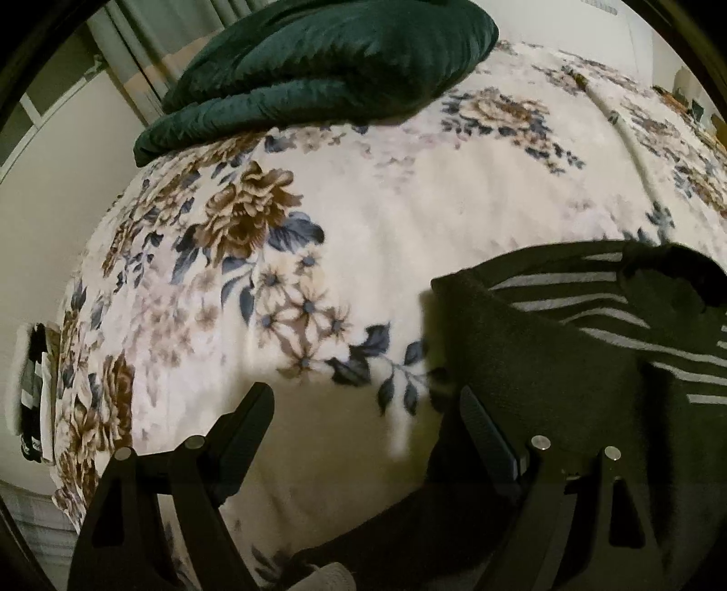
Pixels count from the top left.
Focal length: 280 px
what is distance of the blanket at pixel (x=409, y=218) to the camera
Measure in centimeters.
22.4 centimeters
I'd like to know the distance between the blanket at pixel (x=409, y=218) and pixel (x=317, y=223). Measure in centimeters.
8.3 centimeters
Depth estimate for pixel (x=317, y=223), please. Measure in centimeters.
24.4 centimeters
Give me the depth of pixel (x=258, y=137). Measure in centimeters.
36.1 centimeters
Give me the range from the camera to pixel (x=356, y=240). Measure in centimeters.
22.6 centimeters
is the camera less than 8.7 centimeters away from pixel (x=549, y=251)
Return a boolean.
false
